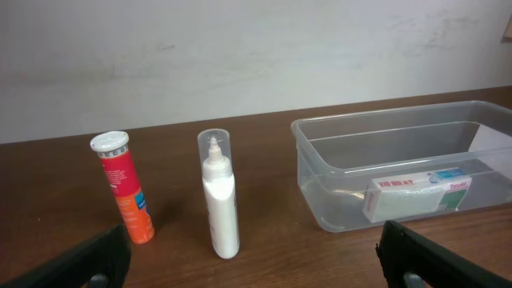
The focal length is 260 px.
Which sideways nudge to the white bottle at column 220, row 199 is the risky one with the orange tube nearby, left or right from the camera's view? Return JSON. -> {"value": "left"}
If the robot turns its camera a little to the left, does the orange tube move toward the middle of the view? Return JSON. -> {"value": "yes"}
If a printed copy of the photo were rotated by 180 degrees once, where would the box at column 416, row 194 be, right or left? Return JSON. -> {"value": "left"}
